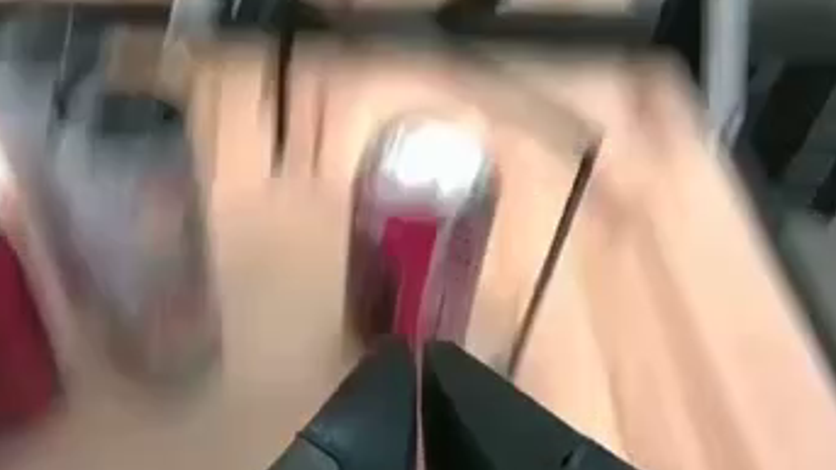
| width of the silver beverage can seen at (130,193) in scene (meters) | 0.05 |
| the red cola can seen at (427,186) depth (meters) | 0.33 |
